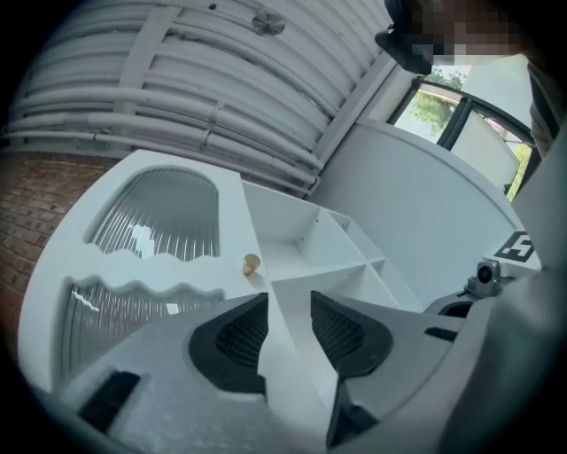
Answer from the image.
Tell me by how much the spot at [181, 255] is farther from the camera than the spot at [284, 342]. Roughly is fine.
Approx. 22 centimetres
Please compare the spot at [331, 250] and the knob @ [252, 264] and say which is nearer to the camera.
The knob @ [252, 264]
How far is the spot at [360, 140] from where the picture was taken? Roughly is fine.
Approx. 105 centimetres
In three-dimensional space, how far apart are the knob @ [252, 264] and the spot at [360, 140]? Roughly is fine.
Approx. 145 centimetres
Please tell me the depth of the spot at [355, 131] as seen from the camera. Roughly is fine.
Approx. 109 centimetres
What is the distance between the camera and the spot at [327, 205]? Roughly is fine.
Approx. 130 centimetres
